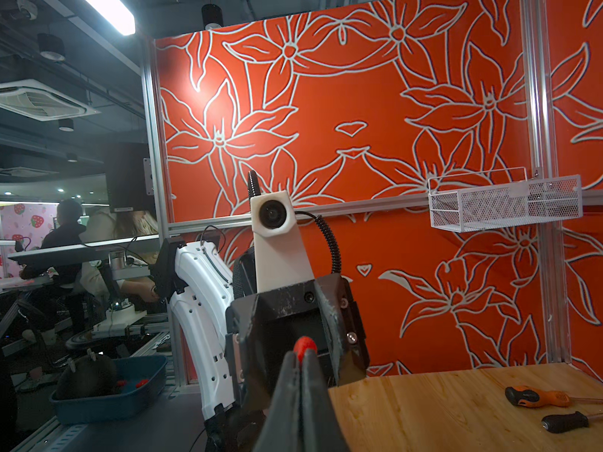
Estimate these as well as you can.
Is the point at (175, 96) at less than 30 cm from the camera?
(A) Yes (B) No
B
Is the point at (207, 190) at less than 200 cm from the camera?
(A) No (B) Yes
B
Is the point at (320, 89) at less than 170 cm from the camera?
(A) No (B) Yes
B
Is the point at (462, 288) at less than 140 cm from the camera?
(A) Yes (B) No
A
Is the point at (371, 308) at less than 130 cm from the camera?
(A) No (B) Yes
B
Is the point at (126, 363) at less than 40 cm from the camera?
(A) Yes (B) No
B
